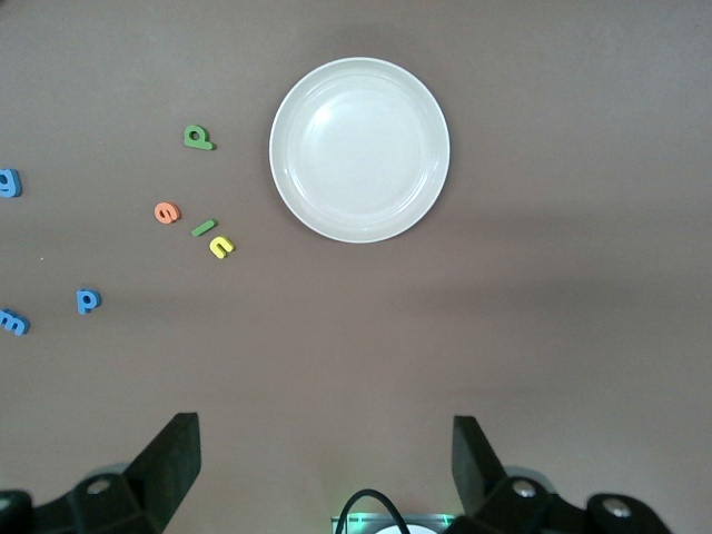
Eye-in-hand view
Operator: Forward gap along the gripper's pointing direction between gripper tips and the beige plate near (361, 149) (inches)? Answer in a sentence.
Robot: Along the tool axis, the beige plate near (361, 149) sits beyond the tool tip by 13.6 in.
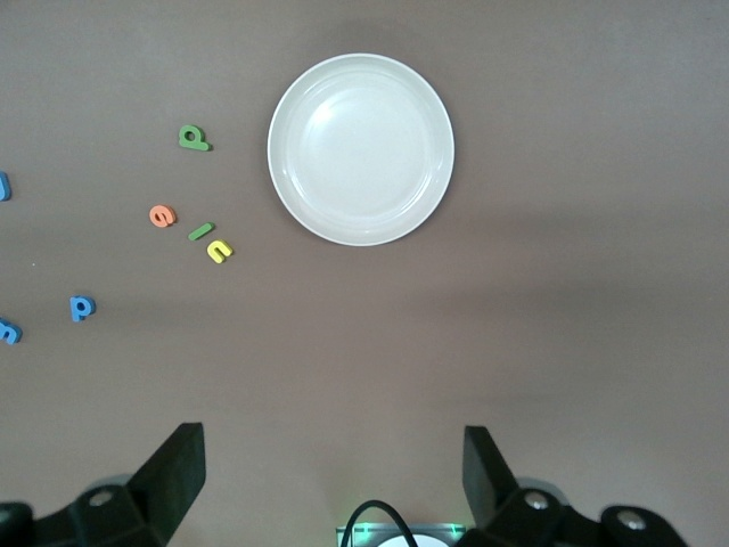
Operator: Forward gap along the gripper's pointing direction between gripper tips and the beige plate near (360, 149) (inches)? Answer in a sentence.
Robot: Along the tool axis, the beige plate near (360, 149) sits beyond the tool tip by 13.4 in.
